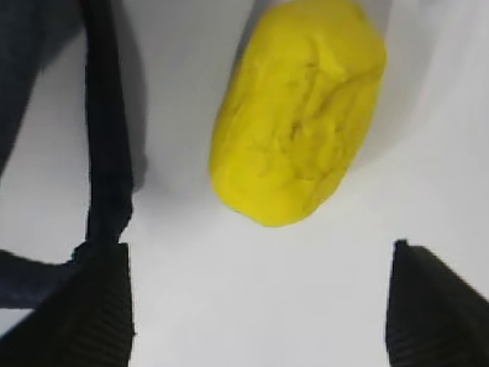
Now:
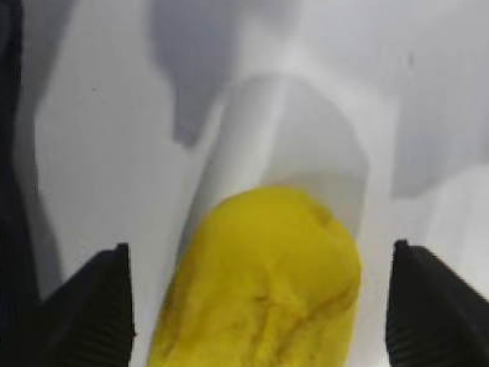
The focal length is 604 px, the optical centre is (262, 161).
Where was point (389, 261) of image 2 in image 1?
[407, 66]
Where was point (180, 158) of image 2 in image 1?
out of view
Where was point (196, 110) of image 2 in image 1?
out of view
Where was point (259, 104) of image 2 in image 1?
out of view
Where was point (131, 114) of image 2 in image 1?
out of view
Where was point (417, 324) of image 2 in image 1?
on the gripper
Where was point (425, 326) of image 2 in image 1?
on the gripper
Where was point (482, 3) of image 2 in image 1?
out of view
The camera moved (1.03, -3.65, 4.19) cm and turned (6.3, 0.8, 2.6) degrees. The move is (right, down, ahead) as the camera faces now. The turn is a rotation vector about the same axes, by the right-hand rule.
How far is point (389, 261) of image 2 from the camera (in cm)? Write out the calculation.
Same point in image 1: (407, 66)
Lens distortion: small
Without the rotation = (407, 66) rotated by (-6.3, -0.8, -2.6) degrees = (394, 127)
Shift in y = 127 - 261 = -134 px
Pixels from centre = 127 - 161 = -34 px
Depth = (focal length * move down - pixels from centre * move ahead) / shift = (604 * (-3.65) - (-34) * 4.19) / (-134) = (-2204.6 - (-142.46)) / (-134) = -2062.14 / (-134) = 15.4 cm
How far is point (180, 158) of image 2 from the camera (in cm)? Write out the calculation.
Same point in image 1: out of view, so can't triangulate
Depth ~ 16.7 cm
